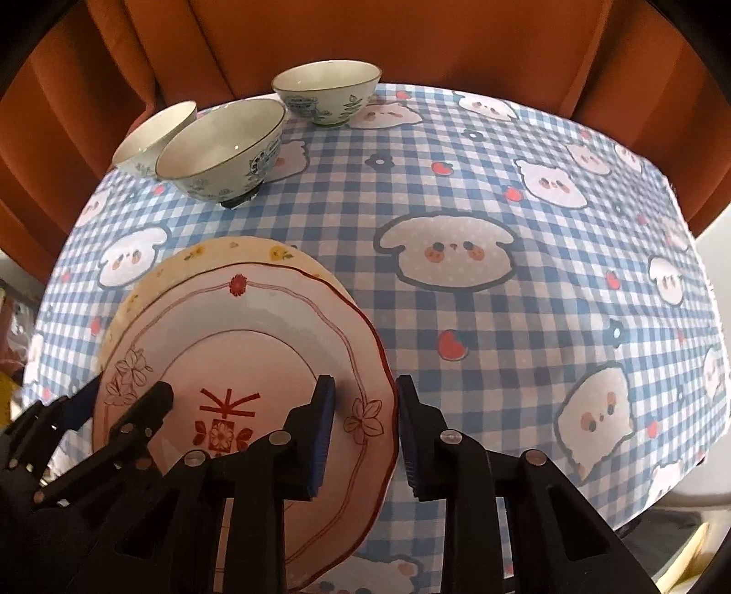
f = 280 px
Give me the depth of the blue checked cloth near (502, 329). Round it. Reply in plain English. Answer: It's about 7 in away.
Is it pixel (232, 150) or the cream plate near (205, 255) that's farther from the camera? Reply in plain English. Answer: I'd go with pixel (232, 150).
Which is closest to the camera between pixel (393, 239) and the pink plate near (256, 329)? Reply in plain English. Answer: The pink plate near (256, 329) is closest.
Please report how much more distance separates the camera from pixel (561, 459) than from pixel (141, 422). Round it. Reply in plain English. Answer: I'd say 2 in.
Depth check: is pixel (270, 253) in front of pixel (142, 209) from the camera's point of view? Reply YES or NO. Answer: YES
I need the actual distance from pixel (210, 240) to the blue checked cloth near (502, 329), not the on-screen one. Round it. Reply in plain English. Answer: About 9 in.
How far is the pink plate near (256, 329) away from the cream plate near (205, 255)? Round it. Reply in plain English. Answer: Estimated: 3 in.
